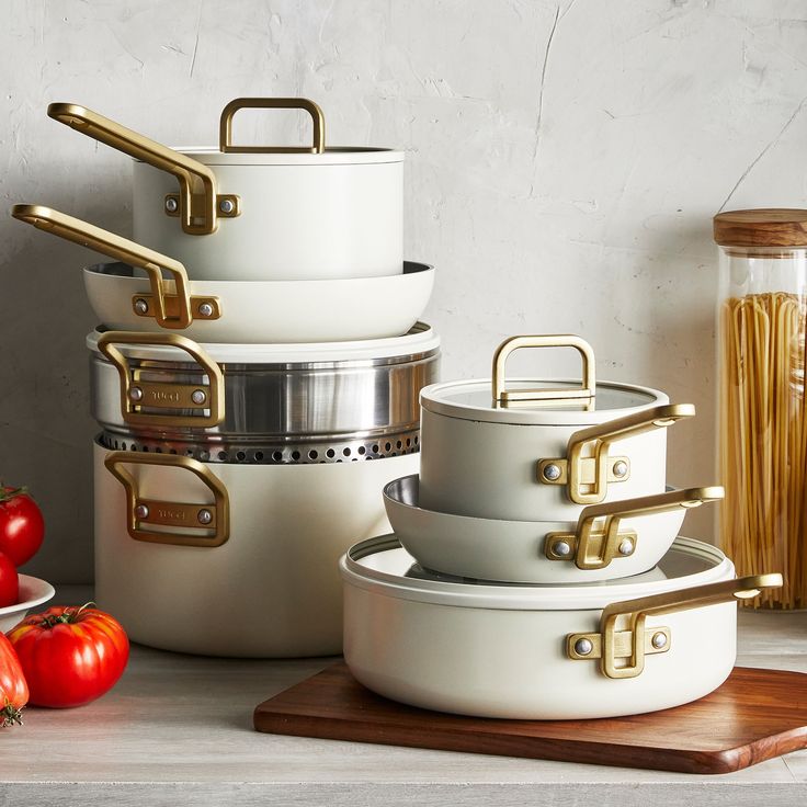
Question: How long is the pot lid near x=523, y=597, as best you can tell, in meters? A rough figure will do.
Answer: Maybe 0.26 m.

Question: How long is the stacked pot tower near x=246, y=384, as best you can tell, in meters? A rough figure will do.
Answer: Maybe 0.42 m.

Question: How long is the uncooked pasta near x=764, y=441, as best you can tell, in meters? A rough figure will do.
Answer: Maybe 0.26 m.

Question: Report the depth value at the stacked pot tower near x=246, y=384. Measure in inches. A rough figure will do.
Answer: Somewhere near 61 in.

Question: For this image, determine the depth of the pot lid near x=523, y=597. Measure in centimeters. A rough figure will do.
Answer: It's roughly 137 cm from the lens.

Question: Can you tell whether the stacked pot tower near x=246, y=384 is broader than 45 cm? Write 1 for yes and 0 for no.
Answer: 0

